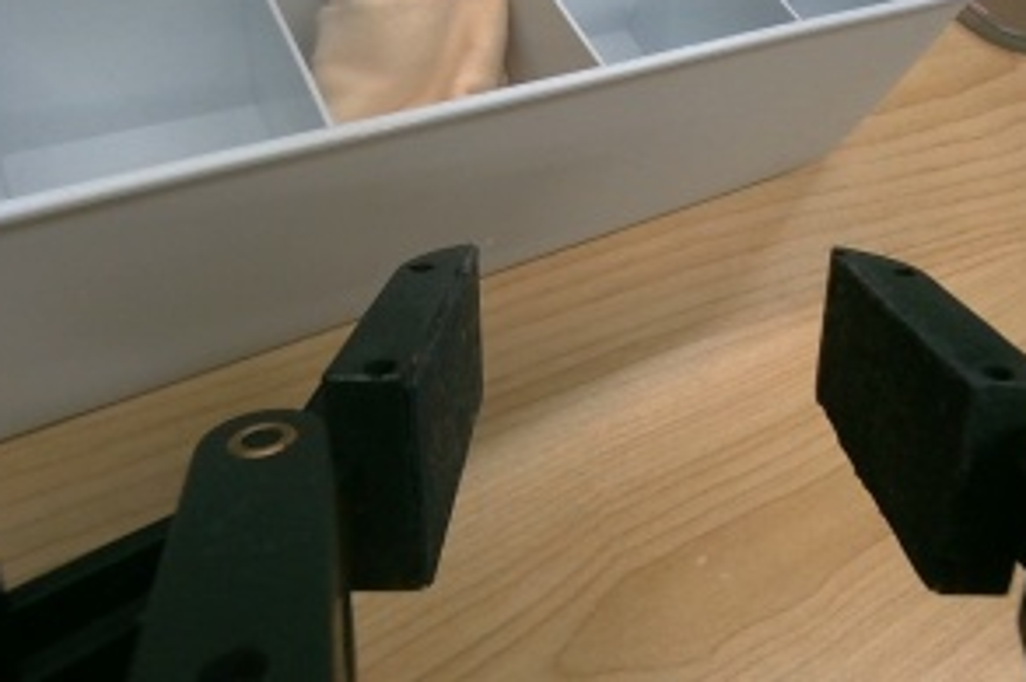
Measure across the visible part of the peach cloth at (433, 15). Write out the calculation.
Real size ~ 4.4 cm
Endpoints: (320, 15), (505, 15)
Apparent size = 505 - 320 = 185 px
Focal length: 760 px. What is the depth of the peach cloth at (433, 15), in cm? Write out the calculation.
Depth = focal length * real size / apparent size = 760 * 4.4 / 185 = 18.1 cm
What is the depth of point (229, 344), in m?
0.161
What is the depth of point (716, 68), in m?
0.153
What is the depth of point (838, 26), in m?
0.163
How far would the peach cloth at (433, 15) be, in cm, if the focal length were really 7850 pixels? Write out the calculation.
Depth = focal length * real size / apparent size = 7850 * 4.4 / 185 = 186.7 cm
